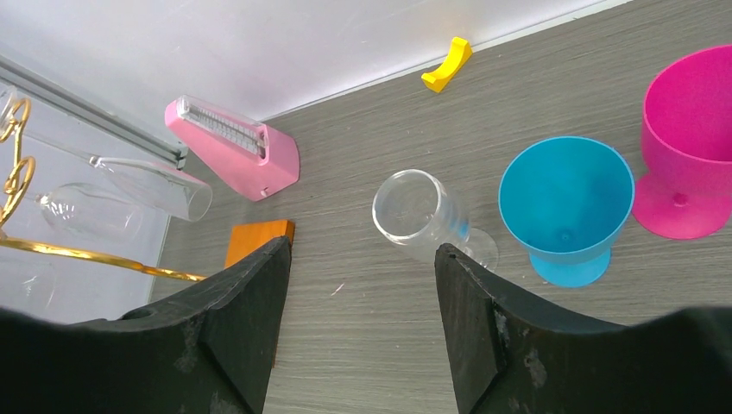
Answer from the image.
> Looking through the camera, which side of the blue cup does the small yellow curved block at x=435, y=78 sit on, left or right? Format: JSON
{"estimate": "left"}
> If this photo were printed across a two-page spread, which page would the blue cup be on, left or right? Format: JSON
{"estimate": "right"}
> If I tell someone to run a cable straight from the camera to one object, which needs more cable, the small yellow curved block at x=435, y=78 or the blue cup? Format: JSON
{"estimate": "the small yellow curved block"}
